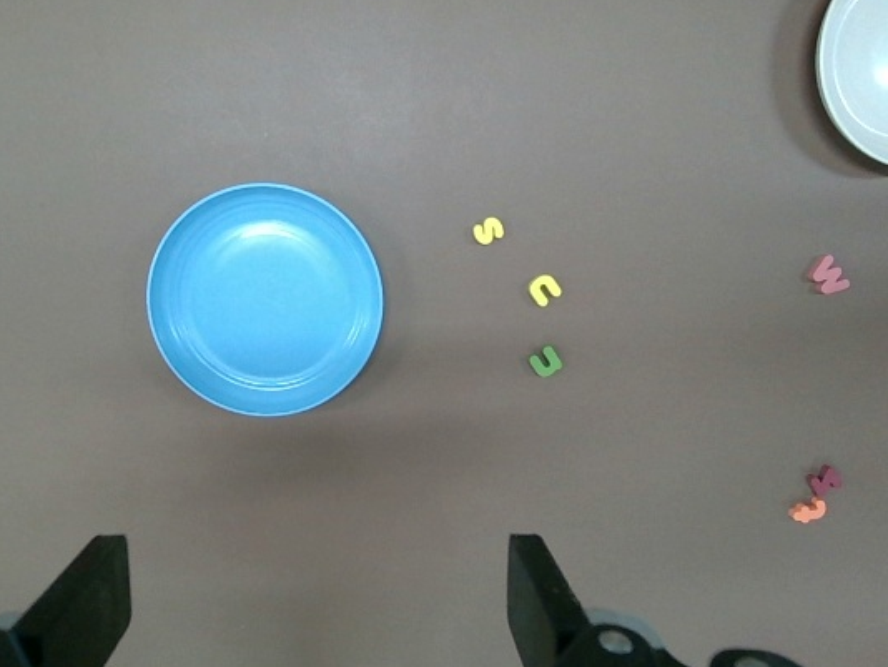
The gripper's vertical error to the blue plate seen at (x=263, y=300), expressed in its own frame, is 1.2 inches up.
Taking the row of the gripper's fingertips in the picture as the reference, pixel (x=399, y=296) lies above it.
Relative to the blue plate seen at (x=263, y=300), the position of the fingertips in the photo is lower.
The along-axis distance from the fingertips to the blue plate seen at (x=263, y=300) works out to 15.7 inches.
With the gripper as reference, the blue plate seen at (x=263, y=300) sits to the left.
